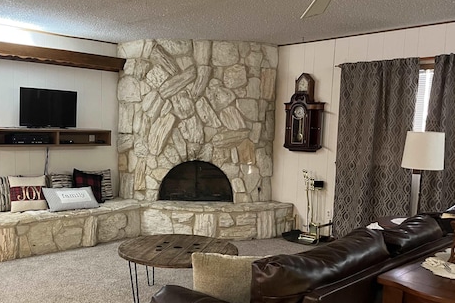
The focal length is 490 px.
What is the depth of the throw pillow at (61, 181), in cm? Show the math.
Opposite edges: (46, 180), (72, 180)
Actual size ≈ 31.8 cm
Apparent size = 72 - 46 = 26 px
Depth = focal length · actual size / apparent size = 490 · 31.8 / 26 = 599.3 cm
